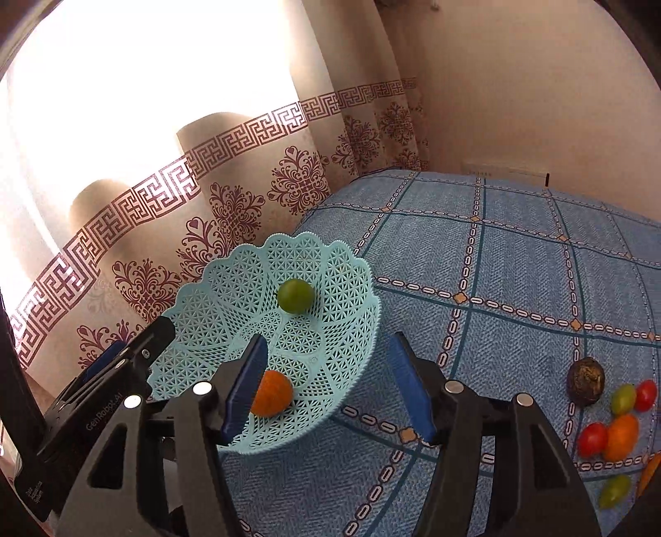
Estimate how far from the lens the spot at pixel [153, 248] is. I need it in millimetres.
I'd estimate 286 mm.
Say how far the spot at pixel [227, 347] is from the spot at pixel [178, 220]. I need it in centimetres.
It's about 15.2 cm.
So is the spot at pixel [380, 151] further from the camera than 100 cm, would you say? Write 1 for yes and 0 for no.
0
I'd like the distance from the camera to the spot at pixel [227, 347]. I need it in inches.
Maybe 9.7 in.
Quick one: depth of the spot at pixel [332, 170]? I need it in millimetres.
Its depth is about 526 mm.
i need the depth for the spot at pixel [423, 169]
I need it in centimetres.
Roughly 106.2 cm.
